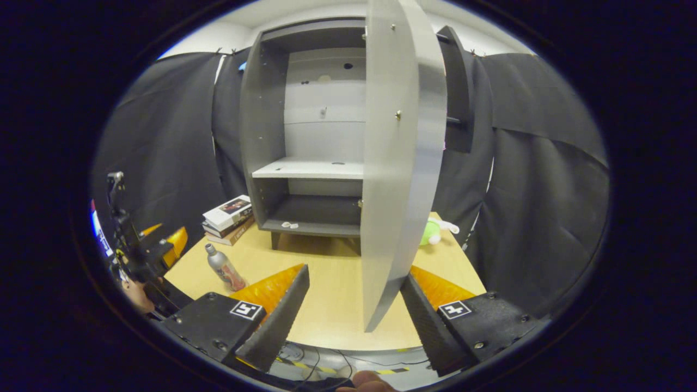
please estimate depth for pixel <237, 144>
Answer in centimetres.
The depth is 90.1 centimetres.
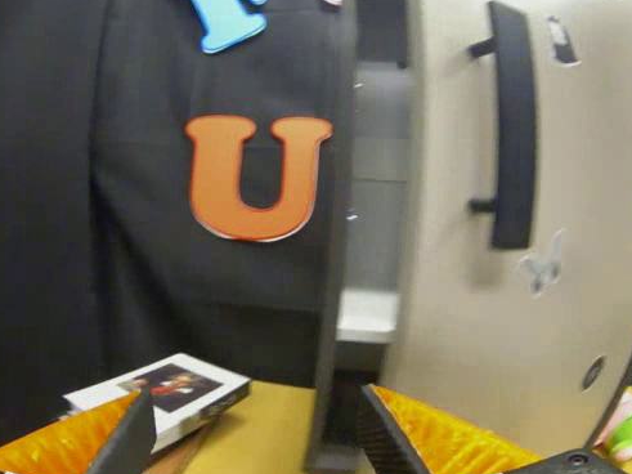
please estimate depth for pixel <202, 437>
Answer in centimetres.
The depth is 57.1 centimetres.
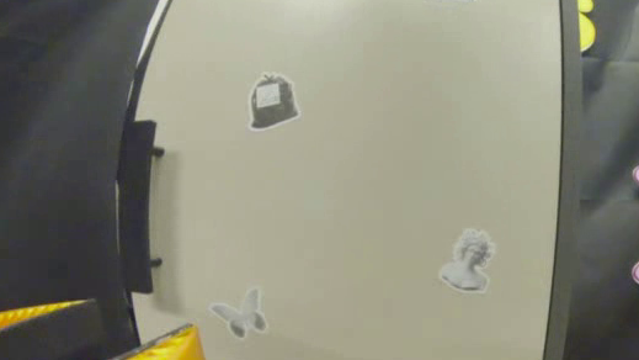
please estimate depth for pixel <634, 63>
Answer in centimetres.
The depth is 65.8 centimetres.
